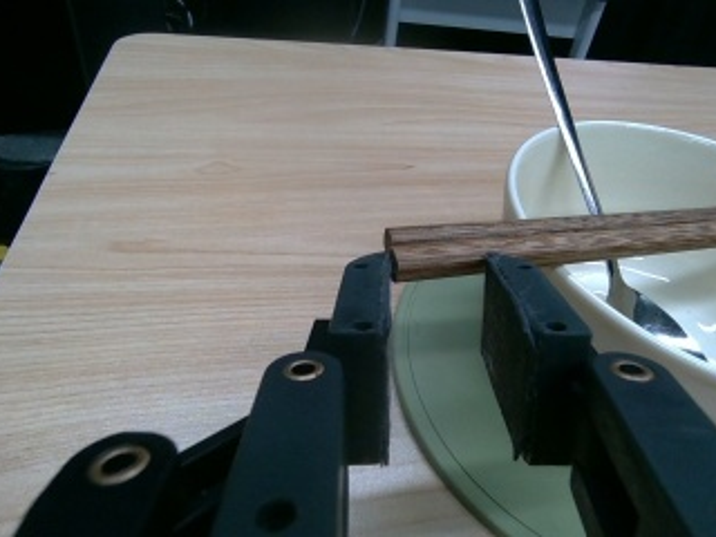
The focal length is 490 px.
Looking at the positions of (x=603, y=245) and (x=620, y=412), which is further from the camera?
(x=603, y=245)

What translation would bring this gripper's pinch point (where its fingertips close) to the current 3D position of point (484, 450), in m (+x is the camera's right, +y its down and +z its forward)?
(0.022, 0.049, 0.035)

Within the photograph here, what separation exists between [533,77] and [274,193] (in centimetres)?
26.2

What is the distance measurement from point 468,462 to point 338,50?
12.95 inches

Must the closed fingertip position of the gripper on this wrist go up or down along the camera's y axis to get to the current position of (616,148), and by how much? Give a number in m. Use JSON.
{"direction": "up", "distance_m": 0.053}

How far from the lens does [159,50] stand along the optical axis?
34.4 centimetres

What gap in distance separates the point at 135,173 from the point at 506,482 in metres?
0.21

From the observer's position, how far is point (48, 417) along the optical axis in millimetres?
150

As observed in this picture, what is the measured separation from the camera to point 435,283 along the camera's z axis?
0.20 meters

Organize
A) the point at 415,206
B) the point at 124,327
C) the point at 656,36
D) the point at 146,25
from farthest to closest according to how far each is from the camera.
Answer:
the point at 656,36 → the point at 146,25 → the point at 415,206 → the point at 124,327

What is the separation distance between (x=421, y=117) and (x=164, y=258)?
0.19 metres

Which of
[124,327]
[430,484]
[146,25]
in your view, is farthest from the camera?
[146,25]

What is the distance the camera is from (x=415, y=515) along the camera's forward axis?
13.7 cm

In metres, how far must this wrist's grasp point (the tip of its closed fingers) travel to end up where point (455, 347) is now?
0.07

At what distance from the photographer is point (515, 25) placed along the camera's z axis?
1601mm

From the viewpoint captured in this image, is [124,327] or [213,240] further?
[213,240]

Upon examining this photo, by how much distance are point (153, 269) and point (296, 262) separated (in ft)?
0.18

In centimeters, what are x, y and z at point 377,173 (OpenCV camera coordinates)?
(1.1, -5.1, 26.1)

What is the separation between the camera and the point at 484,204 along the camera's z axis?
249 millimetres

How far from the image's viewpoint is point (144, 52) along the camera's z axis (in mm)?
339

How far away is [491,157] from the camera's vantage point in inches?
11.22

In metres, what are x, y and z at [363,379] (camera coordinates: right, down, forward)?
(0.001, 0.018, 0.077)

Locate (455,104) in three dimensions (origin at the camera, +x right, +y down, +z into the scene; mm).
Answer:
(68, -114, 333)

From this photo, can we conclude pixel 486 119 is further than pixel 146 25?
No

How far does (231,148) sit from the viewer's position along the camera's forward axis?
10.35 inches

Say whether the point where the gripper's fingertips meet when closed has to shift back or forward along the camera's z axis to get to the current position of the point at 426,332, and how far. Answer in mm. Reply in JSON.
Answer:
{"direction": "forward", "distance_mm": 67}
